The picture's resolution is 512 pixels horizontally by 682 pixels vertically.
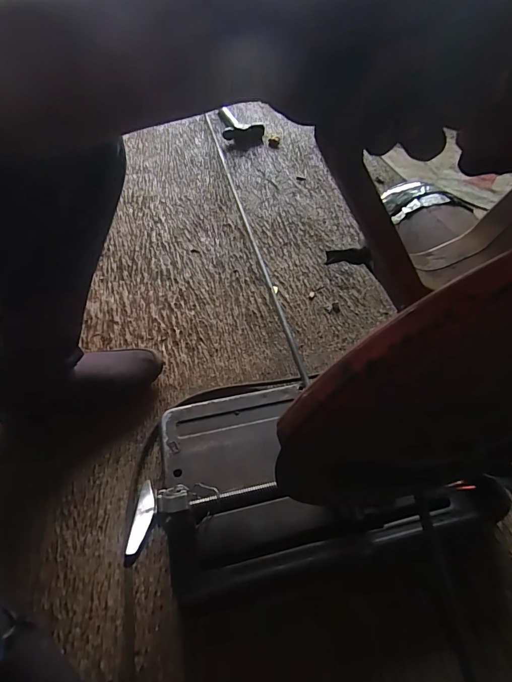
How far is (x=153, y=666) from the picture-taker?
443 mm

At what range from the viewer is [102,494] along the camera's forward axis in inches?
22.30

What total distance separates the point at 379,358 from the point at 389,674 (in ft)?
1.59

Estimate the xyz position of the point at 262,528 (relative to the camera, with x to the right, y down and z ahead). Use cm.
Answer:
(0.9, 23.8, 47.8)

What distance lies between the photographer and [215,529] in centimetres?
47.5

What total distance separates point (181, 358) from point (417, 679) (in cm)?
57.0

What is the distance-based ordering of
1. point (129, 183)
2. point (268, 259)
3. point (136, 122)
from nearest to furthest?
point (136, 122), point (268, 259), point (129, 183)

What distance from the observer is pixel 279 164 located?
118.8 centimetres

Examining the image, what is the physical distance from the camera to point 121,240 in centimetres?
93.9

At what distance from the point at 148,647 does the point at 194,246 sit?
2.536ft

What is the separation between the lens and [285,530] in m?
0.48

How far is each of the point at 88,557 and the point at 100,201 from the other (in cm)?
46.5

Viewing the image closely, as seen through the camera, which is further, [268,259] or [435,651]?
[268,259]

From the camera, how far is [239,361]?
72.9 centimetres

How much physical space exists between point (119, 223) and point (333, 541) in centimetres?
87.2

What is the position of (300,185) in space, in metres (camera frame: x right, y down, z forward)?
(0.131, -0.463, 1.117)

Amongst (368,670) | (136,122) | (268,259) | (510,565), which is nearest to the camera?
(136,122)

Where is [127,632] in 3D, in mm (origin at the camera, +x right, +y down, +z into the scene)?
(-159, 361, 466)

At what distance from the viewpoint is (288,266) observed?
899 mm

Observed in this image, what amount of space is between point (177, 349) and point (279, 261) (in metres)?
0.34

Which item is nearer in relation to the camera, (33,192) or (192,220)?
(33,192)

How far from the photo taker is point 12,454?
0.60m

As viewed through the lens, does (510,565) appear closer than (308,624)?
No
